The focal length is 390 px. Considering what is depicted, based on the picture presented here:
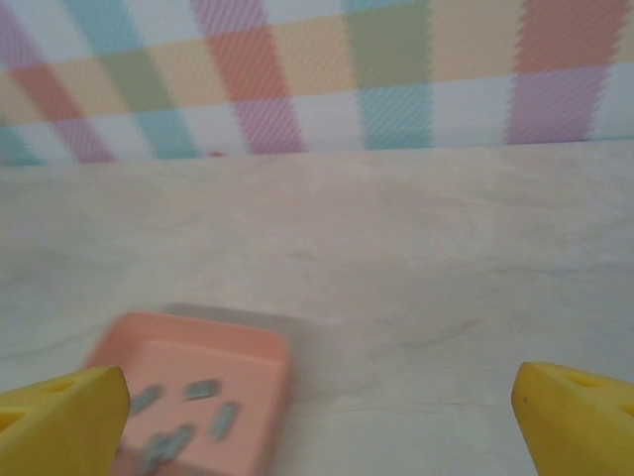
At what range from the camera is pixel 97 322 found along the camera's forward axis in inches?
16.68

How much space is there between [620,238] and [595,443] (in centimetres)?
36.5

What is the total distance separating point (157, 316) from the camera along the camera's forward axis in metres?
0.355

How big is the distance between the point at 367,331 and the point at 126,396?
0.887 ft

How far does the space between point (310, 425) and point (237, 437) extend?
0.194ft

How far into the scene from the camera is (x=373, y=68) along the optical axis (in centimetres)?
45.0

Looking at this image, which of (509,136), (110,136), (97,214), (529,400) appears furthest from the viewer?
(110,136)

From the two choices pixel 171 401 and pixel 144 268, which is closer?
pixel 171 401

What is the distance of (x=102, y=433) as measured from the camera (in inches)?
3.29

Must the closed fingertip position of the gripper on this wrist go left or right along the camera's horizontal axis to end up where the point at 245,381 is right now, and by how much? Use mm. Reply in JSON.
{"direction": "left", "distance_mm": 60}

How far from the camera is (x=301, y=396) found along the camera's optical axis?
0.318 m

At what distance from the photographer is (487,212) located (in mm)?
403

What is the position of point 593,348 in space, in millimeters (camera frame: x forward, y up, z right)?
(292, -82, 213)

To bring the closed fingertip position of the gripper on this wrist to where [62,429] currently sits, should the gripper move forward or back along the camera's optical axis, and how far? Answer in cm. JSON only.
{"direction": "back", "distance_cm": 2.2}

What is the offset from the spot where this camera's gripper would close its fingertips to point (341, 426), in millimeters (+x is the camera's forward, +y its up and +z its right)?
(203, -108, 21)

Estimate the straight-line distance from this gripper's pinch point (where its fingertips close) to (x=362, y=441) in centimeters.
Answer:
22.6

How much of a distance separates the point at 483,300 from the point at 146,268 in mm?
372

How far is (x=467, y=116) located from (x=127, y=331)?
44.4 cm

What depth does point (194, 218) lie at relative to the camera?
50.6 cm

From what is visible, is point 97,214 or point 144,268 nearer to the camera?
point 144,268

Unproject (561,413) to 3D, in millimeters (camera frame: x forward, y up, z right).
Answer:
(76, -34, 49)

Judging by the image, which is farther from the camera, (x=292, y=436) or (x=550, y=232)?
(x=550, y=232)

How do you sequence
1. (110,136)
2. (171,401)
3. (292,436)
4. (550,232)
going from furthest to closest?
(110,136) → (550,232) → (171,401) → (292,436)

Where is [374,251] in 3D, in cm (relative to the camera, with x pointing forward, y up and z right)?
(40.3, -1.2, 6.5)

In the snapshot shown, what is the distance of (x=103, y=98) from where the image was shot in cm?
57.9

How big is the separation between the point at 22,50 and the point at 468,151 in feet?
2.067

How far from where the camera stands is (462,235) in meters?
0.391
